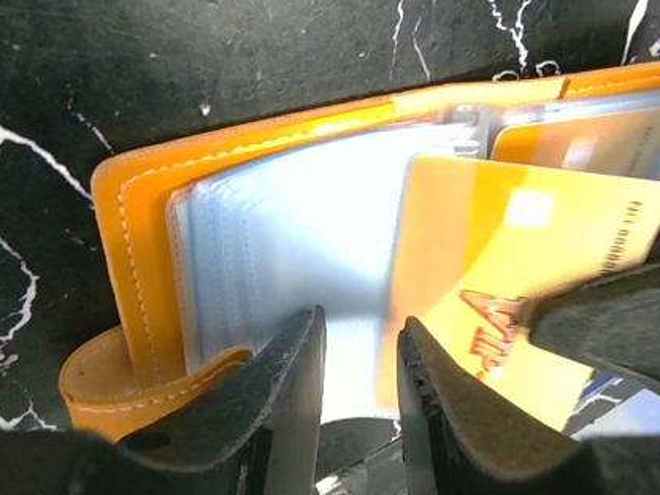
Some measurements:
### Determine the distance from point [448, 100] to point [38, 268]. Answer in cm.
~8.4 centimetres

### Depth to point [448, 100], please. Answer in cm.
I'd say 12.7 centimetres.

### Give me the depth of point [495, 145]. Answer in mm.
It's roughly 135 millimetres from the lens.

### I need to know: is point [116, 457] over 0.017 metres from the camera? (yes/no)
yes

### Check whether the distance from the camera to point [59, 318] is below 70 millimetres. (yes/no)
no

